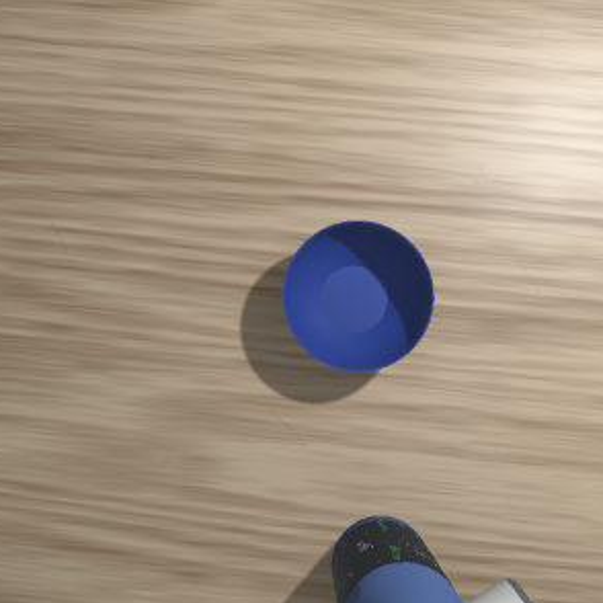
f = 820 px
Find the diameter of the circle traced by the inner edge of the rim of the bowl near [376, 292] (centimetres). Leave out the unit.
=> 9.7
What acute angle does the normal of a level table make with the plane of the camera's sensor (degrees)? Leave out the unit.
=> 87
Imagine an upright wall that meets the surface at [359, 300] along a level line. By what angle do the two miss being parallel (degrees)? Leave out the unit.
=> 90
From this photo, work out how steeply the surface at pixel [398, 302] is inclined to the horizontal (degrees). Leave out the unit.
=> 38
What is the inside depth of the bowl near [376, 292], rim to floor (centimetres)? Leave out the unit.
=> 4.0
